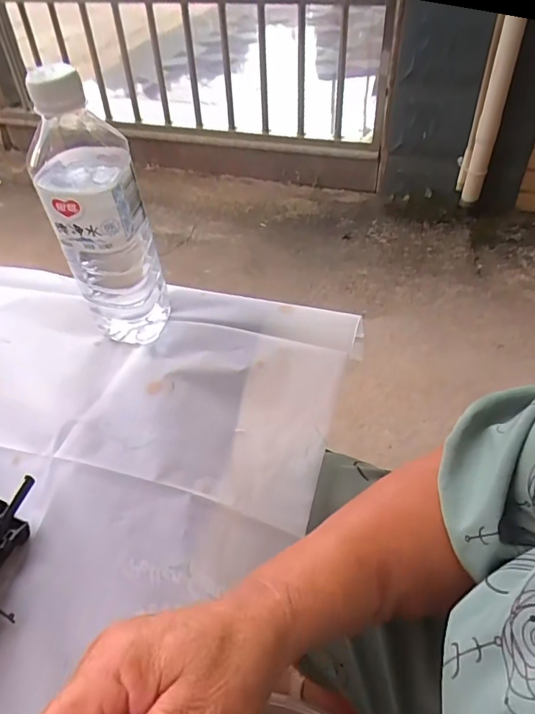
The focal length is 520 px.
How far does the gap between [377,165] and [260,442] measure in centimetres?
137.5

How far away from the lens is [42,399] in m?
0.395

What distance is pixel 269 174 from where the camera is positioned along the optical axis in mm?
1717

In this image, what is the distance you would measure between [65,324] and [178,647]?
12.83 inches

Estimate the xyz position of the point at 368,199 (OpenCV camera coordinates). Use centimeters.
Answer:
(32.0, -50.0, 163.2)

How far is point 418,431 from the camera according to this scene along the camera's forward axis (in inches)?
38.75

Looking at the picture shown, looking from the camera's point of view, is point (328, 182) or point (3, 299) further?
point (328, 182)

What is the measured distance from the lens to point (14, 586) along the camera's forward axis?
31.3cm

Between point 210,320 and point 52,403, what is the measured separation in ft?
0.480

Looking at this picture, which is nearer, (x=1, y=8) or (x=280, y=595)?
(x=280, y=595)

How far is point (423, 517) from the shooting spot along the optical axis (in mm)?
302

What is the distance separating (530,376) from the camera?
112.0 cm

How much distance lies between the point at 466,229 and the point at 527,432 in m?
1.310

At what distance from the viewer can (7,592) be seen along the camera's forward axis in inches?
12.30

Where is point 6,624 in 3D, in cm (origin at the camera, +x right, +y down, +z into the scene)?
(-14.8, 15.2, 29.3)

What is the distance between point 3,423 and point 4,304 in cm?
13.3

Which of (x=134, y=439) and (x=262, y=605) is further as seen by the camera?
(x=134, y=439)

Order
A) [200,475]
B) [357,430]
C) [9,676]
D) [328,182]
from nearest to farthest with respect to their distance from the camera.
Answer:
[9,676] < [200,475] < [357,430] < [328,182]

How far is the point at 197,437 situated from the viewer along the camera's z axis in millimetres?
370

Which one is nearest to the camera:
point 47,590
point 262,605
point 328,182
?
point 262,605

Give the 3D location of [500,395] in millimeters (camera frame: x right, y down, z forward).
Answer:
(157, 26, 348)

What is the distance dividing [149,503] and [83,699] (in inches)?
5.35

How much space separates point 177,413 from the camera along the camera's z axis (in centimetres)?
38.1
